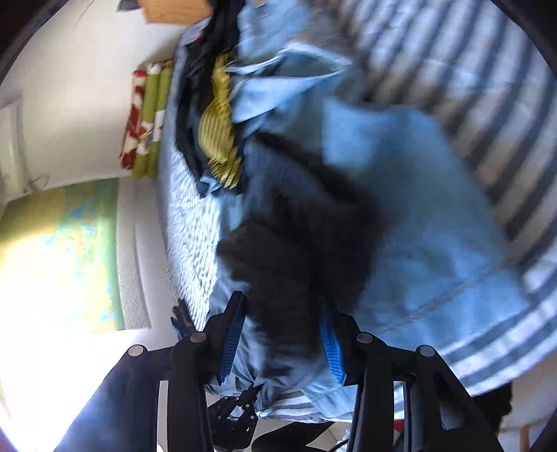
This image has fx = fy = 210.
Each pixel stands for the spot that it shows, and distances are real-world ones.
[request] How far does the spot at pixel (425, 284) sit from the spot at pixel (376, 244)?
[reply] 3.9 centimetres
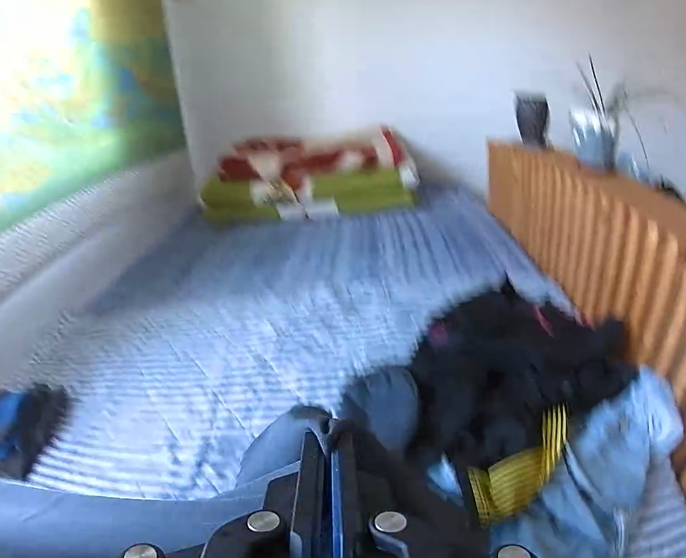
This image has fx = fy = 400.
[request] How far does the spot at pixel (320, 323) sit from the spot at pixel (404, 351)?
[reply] 20.7 centimetres
